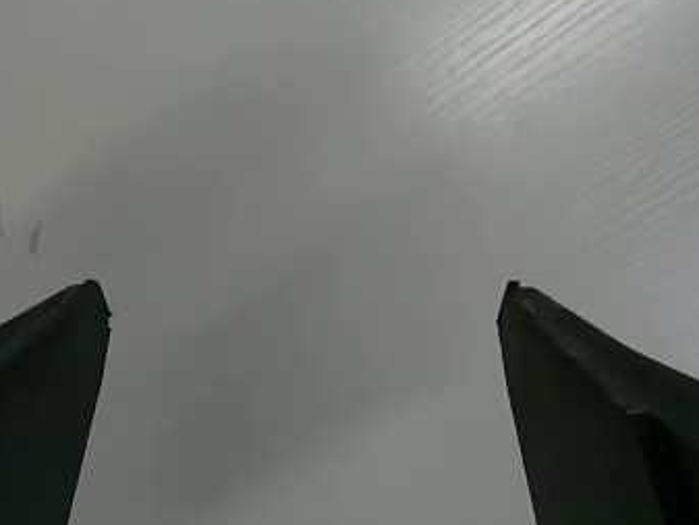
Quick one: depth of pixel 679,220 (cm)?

30.3 centimeters or so.

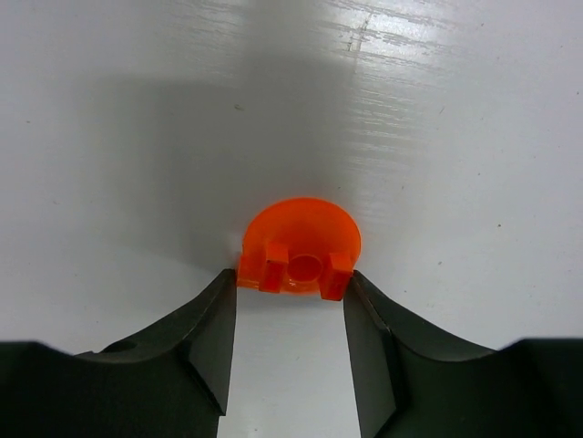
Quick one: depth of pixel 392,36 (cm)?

10.3 centimeters or so.

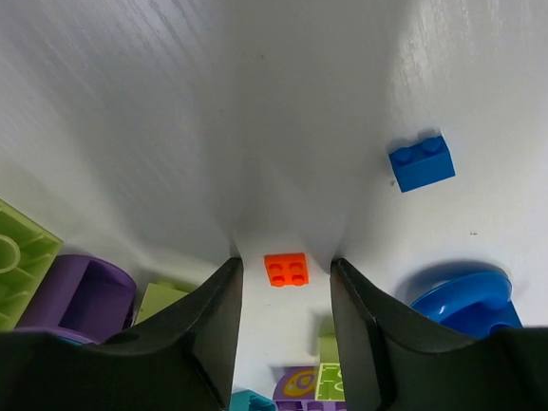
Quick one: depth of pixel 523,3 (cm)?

7.8 centimeters or so.

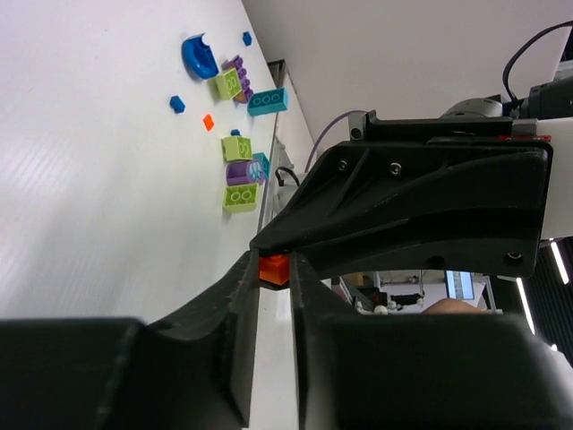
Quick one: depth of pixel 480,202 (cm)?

14.8 centimeters or so.

